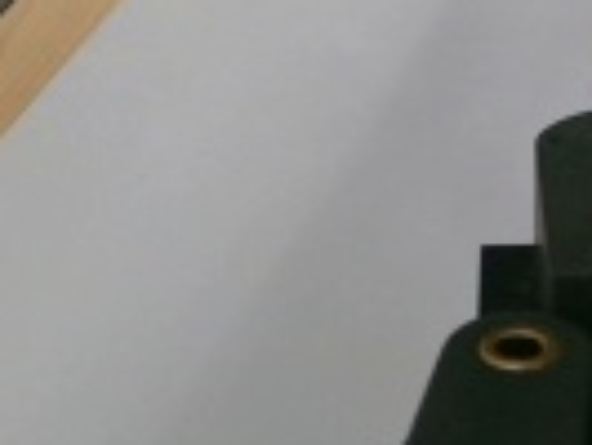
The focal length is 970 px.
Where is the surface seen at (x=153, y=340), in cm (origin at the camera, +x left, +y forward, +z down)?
(4.9, 38.0, 4.2)

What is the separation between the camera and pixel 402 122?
383 mm

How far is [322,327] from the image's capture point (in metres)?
0.353

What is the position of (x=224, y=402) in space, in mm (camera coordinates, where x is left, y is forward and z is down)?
(22, 354, 62)

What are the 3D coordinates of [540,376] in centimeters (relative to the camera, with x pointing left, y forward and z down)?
(-1.8, 6.9, 1.1)

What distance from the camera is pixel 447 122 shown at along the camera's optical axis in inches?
14.75

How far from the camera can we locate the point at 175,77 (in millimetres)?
444

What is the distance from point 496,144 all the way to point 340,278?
0.251ft

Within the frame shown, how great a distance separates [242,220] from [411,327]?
0.088 meters

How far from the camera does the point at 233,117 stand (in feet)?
1.374

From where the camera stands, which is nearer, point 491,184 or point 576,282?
point 576,282

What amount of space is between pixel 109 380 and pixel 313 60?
5.94 inches

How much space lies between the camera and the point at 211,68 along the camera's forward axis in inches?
17.29

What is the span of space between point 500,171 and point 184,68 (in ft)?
0.528

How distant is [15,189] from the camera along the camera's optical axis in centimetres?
44.6

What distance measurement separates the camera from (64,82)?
47.0 centimetres

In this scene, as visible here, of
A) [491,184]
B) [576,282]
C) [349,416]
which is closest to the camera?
[576,282]

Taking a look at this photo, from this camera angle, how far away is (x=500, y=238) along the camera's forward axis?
1.118 ft

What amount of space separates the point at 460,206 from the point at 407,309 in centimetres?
4.3

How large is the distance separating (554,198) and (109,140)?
36.3 centimetres

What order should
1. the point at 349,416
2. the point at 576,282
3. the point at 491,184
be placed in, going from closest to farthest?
the point at 576,282 → the point at 349,416 → the point at 491,184
